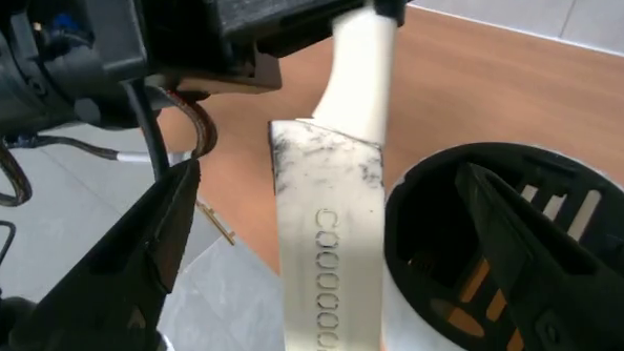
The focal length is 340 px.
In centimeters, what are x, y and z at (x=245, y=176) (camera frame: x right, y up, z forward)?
(-10.6, -0.1, 55.2)

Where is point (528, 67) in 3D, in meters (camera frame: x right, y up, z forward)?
(0.357, 0.177, 0.574)

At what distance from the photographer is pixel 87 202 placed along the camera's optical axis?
104.8cm

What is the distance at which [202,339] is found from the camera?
1284 mm

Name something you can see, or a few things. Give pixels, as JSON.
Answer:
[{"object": "knife", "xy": [328, 210]}]

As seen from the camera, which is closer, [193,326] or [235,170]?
[235,170]

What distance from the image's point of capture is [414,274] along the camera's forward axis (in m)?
0.207

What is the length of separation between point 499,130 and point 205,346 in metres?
1.232

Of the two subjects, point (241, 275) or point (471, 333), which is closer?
point (471, 333)

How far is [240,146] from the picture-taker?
0.600 meters

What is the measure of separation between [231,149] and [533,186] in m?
0.473

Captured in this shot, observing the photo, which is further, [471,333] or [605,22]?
[605,22]

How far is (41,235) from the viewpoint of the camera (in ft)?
3.361

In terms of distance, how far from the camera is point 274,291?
4.263 ft

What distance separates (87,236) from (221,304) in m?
0.536

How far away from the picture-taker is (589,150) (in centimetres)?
45.2

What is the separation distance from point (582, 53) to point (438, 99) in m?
0.241

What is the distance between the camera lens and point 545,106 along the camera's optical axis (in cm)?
51.3
